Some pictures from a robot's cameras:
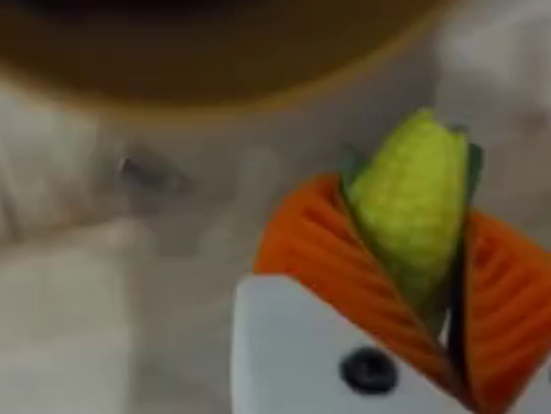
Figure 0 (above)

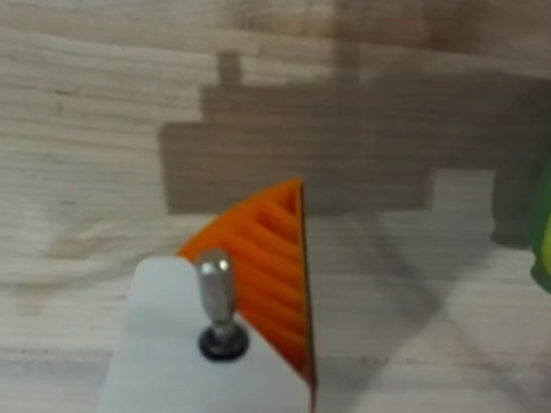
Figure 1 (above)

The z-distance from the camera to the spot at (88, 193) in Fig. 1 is 223 mm.
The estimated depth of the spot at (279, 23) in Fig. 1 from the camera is 198 mm.
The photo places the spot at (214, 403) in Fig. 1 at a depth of 102 mm.
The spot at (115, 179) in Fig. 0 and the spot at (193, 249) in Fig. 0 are 43 mm apart.
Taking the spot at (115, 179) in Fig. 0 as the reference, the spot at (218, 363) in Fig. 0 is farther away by 51 mm.
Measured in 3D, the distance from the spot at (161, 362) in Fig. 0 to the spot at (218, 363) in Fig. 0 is 25 mm.
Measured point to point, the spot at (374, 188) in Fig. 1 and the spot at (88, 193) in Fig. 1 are 102 mm apart.
